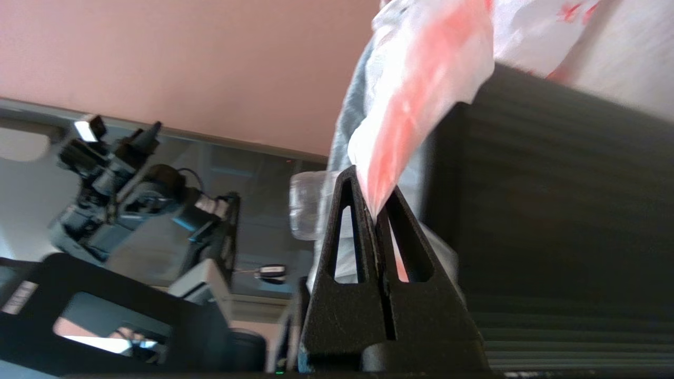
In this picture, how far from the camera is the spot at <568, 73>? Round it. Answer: 0.40 meters
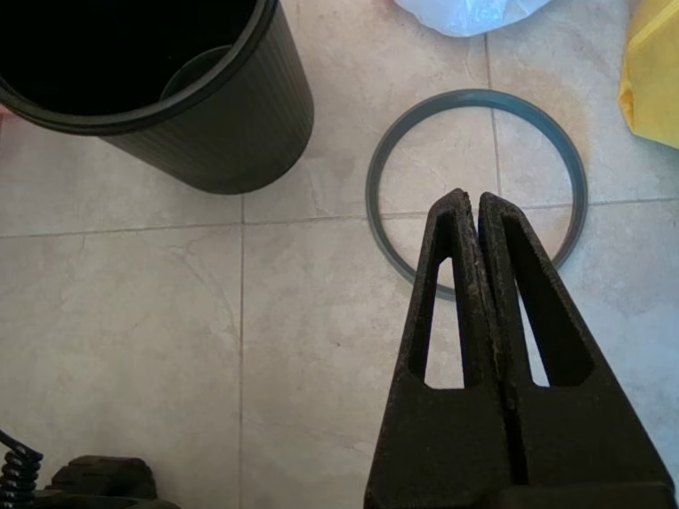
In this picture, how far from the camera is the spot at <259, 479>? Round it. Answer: 0.65 meters
